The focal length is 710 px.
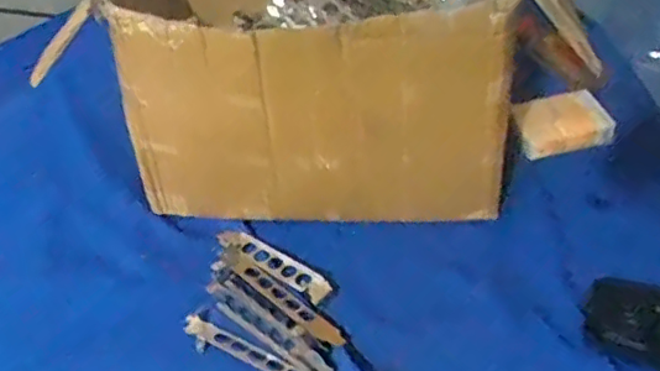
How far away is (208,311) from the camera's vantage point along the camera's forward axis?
1.721ft

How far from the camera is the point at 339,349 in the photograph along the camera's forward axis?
48.7 centimetres

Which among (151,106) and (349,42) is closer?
(349,42)

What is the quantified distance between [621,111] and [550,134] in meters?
0.12

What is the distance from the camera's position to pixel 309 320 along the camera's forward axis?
0.51m

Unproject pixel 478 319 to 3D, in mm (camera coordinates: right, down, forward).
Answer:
(104, 94, 511)

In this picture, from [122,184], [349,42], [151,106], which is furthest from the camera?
[122,184]

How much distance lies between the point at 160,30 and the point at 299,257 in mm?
205

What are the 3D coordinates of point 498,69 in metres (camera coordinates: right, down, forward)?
(0.115, -0.080, 0.493)

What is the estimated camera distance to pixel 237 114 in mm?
511

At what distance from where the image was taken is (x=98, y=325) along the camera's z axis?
528mm

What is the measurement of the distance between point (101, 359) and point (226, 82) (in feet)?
0.72

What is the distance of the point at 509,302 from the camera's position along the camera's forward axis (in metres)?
0.52

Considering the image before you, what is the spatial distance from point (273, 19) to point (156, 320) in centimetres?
25.0

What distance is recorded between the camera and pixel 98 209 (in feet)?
2.02

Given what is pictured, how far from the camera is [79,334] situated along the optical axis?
0.53 meters

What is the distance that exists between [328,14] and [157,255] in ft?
0.77

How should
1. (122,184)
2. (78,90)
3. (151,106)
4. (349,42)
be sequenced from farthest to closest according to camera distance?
(78,90)
(122,184)
(151,106)
(349,42)

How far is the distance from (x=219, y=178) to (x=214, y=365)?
0.478ft

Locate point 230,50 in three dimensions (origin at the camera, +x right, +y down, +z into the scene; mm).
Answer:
(-67, -91, 471)

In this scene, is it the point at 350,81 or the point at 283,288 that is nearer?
the point at 350,81

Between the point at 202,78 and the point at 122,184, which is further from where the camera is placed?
the point at 122,184

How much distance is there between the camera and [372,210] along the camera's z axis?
22.58 inches
